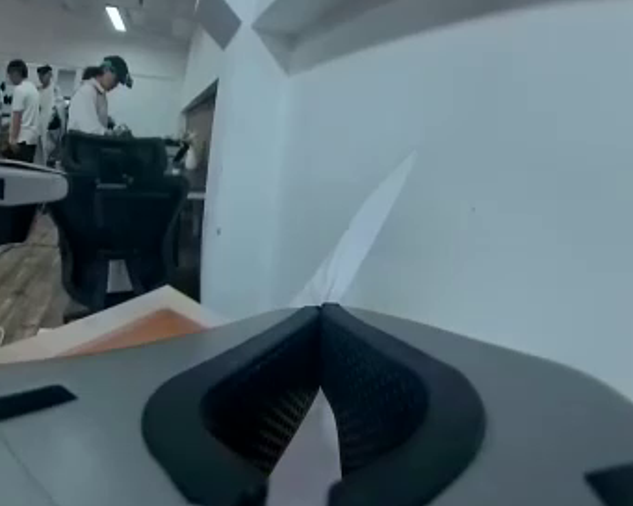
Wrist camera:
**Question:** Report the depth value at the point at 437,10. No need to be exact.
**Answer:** Approximately 33cm.

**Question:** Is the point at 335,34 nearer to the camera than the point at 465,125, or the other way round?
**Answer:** The point at 465,125.

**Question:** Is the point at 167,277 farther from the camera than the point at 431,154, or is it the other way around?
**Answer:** The point at 167,277.

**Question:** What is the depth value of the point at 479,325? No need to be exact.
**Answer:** Approximately 38cm.

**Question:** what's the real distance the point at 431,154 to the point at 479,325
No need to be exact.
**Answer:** Approximately 27cm.

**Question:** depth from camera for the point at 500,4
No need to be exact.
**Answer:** Approximately 24cm.

